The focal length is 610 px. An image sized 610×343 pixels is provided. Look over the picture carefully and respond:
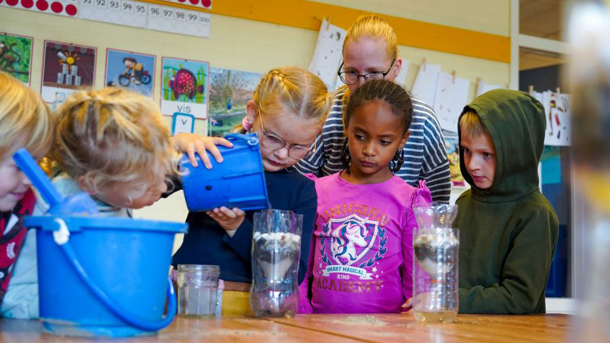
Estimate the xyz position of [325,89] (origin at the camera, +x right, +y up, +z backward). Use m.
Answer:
(0.05, 0.20, -1.48)

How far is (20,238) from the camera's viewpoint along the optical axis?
107cm

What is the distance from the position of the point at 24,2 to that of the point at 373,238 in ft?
7.27

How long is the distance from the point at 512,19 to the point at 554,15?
0.74 meters

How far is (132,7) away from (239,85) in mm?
669

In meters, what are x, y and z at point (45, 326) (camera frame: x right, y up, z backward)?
(-0.34, -0.20, -0.80)

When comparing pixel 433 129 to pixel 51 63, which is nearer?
pixel 433 129

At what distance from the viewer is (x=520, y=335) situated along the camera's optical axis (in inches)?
35.2

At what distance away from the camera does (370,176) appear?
1.71 meters

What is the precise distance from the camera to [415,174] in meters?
1.90

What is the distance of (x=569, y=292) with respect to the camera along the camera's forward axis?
13.4 inches

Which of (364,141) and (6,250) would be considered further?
(364,141)

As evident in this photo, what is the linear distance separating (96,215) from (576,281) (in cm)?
66

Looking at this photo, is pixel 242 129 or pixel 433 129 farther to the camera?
pixel 433 129

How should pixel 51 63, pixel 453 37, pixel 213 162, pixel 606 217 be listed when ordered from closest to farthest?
pixel 606 217
pixel 213 162
pixel 51 63
pixel 453 37

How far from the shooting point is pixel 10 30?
2.85 m

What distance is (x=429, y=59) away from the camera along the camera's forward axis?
12.7 ft

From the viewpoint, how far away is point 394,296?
5.19 ft

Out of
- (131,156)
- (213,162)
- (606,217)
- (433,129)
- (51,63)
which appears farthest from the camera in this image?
(51,63)

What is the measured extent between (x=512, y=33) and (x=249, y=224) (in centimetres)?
340

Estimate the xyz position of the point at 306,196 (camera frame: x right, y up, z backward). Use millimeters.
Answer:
(2, -61, -1458)

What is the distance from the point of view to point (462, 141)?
180 cm

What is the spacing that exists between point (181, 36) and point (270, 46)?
497 millimetres
